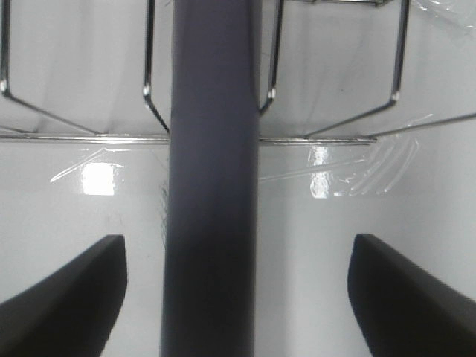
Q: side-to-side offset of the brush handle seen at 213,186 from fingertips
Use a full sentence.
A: The left/right gap between the gripper fingers and the brush handle seen at 213,186 measures 7mm left.
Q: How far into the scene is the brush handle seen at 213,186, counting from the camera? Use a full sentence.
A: The camera is separated from the brush handle seen at 213,186 by 103mm.
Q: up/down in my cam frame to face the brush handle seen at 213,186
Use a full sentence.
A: Pointing the TCP at the brush handle seen at 213,186 means moving it in the image up.
